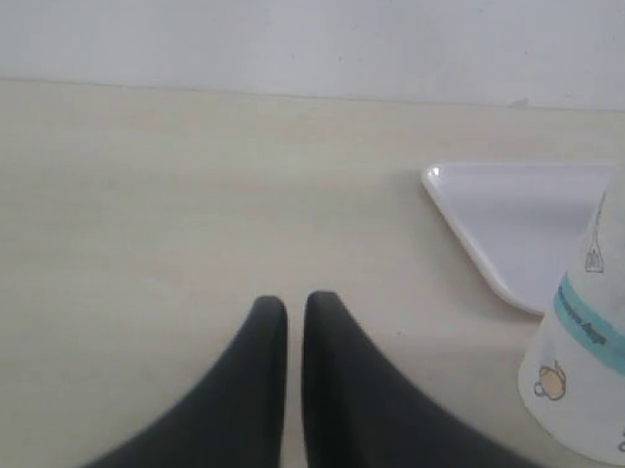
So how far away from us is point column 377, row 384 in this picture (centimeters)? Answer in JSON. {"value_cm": 8.3}
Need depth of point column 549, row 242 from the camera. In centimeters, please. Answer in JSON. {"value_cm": 47.8}
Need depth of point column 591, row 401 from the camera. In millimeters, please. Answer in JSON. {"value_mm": 310}
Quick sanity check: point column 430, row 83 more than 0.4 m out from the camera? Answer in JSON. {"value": true}
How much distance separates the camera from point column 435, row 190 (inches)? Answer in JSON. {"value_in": 20.3}
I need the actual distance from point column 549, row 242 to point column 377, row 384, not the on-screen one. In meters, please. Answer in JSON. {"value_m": 0.431}
